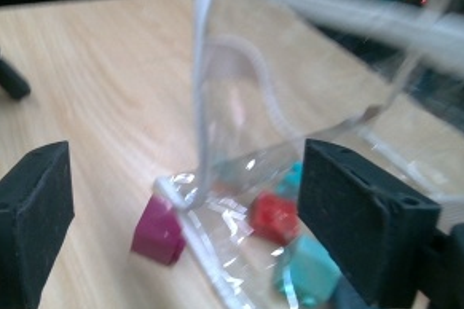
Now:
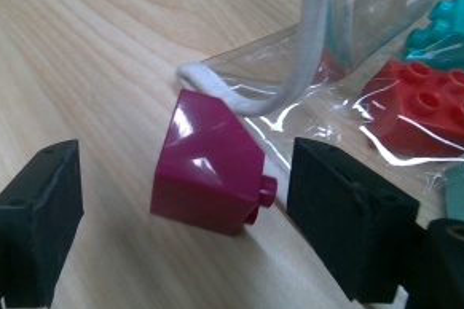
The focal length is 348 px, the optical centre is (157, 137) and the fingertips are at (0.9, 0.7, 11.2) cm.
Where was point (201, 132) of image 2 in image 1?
[160, 215]
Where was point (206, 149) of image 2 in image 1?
[159, 222]
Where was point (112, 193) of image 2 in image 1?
[112, 239]
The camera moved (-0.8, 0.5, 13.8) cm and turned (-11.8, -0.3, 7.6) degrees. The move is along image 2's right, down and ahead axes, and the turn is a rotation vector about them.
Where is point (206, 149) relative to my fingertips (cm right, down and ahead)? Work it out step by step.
Match in image 1: (159, 222)
Lens distortion: small
Corrected for the turn = (159, 222) rotated by (11.8, 0.3, -7.6) degrees = (167, 148)
Parallax in x = 167 − 206 = -39 px
Pixels from centre = 167 − 157 = 10 px
Depth = (focal length × move right − pixels from centre × move ahead) ÷ parallax = (348 × (-0.8) − 10 × 13.8) ÷ (-39) = (-278.4 − 138) ÷ (-39) = -416.4 ÷ (-39) = 10.7 cm
Right of the camera = (x − centre x) × depth ÷ focal length = (206 − 157) × 10.7 ÷ 348 = 1.5 cm
Down from the camera = (y − centre y) × depth ÷ focal length = (149 − 137) × 10.7 ÷ 348 = 0.4 cm
From the fingertips = (right, down, depth) − fingertips = (1.5, 0.4, 10.7) − (0.9, 0.7, 11.2) = (0.6, -0.3, -0.5) cm
Would the fingertips close on that exact spot? yes
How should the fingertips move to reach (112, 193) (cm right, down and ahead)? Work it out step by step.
Match in image 1: (112, 239)
Lens distortion: small, but the shift is too small to rely on once the turn is undone
Estimated depth ≈ 12.2 cm
Right of the camera = (x − centre x) × depth ÷ focal length = (112 − 157) × 12.2 ÷ 348 = -1.6 cm
Down from the camera = (y − centre y) × depth ÷ focal length = (193 − 137) × 12.2 ÷ 348 = 2.0 cm
From the fingertips = (right, down, depth) − fingertips = (-1.6, 2.0, 12.2) − (0.9, 0.7, 11.2) = (-2.5, 1.3, 1.0) cm
Would the fingertips close on that exact spot? maybe
